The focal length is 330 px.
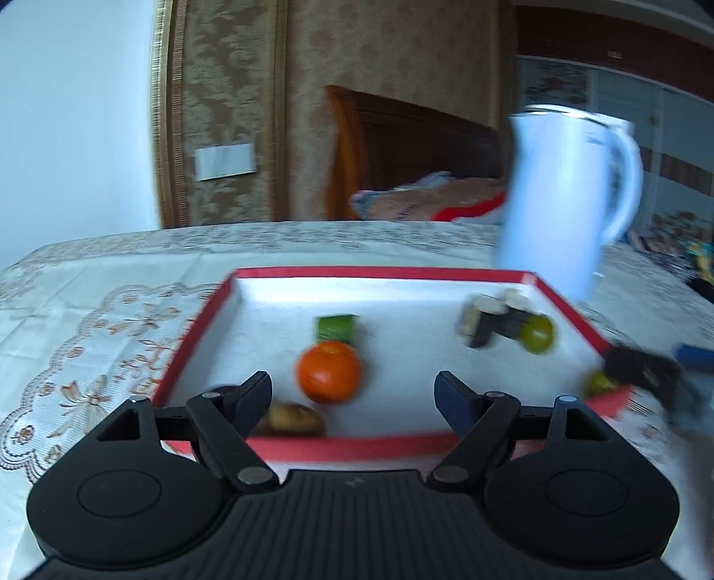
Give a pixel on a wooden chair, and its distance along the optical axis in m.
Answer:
(402, 147), 1.335 m

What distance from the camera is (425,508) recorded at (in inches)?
1.98

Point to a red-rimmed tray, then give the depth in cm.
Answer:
(379, 272), 32.6 cm

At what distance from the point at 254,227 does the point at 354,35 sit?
1082mm

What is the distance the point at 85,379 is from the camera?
206 millimetres

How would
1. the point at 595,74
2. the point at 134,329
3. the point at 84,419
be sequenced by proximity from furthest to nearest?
the point at 595,74, the point at 134,329, the point at 84,419

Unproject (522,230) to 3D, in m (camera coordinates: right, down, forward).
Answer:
(0.206, -0.081, 0.367)

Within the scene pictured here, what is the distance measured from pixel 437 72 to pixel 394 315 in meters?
1.839

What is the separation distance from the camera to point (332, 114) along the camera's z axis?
113.1cm

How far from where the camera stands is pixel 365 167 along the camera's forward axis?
3.812 feet

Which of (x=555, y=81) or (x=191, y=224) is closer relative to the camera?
(x=191, y=224)

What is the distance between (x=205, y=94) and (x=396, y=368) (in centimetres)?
87.4

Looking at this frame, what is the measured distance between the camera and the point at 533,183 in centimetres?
34.1

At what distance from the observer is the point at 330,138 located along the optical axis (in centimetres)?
116.6

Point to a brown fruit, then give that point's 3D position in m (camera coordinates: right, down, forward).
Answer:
(292, 418), at (-0.032, 0.064, 0.166)

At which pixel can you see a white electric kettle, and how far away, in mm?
(562, 196), 321 mm

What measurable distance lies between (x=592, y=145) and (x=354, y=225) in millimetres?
401

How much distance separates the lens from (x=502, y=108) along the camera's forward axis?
7.756 feet

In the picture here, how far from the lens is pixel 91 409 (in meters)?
0.178

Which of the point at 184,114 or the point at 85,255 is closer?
the point at 85,255

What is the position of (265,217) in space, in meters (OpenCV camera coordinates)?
(-0.280, -0.255, 1.023)
